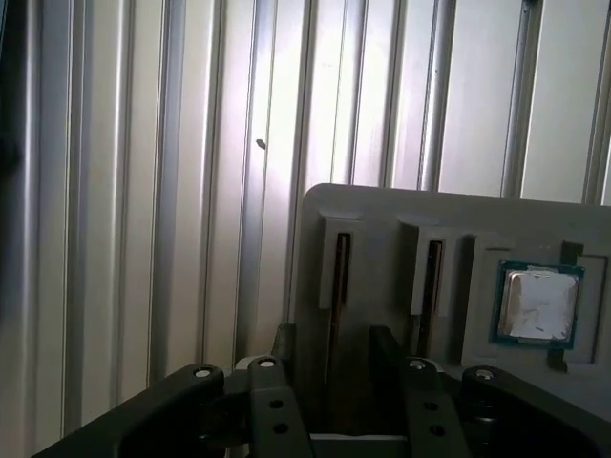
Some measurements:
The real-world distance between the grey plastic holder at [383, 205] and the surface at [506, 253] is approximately 57mm.
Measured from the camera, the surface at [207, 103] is 167mm away.
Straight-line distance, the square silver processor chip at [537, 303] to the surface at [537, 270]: 14mm.
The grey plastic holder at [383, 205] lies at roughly 163mm from the camera.
